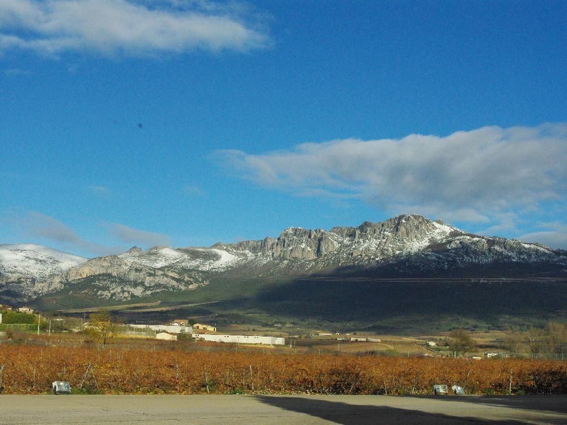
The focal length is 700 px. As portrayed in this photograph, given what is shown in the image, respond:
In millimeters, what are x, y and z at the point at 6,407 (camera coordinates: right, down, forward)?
(-8754, 6155, 22234)

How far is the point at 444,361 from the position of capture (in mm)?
44656

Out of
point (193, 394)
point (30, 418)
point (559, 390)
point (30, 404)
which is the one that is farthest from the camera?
point (559, 390)

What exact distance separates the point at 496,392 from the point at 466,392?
8.81 feet

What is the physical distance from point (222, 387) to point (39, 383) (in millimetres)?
8482

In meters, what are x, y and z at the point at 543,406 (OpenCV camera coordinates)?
(11.61, 8.65, 31.42)

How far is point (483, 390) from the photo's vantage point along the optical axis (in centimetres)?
4116

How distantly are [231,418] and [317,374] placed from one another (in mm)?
14709

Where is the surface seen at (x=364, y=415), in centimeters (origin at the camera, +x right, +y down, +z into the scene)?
(281, 704, 2444)

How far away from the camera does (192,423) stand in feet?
66.9

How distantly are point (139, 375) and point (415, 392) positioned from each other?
15340 millimetres

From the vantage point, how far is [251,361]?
36.3m

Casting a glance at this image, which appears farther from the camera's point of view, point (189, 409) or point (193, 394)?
point (193, 394)

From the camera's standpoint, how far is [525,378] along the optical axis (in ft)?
139

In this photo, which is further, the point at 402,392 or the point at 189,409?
the point at 402,392

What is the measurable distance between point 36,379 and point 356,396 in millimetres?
14636

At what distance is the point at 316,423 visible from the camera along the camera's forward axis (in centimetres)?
2173

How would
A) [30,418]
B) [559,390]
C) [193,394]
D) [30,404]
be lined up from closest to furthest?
[30,418] < [30,404] < [193,394] < [559,390]

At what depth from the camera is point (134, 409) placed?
2331 centimetres

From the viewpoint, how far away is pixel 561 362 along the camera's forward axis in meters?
50.9

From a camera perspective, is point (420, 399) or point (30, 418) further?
point (420, 399)

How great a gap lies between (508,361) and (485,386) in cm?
636

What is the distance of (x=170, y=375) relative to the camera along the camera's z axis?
32.0 m
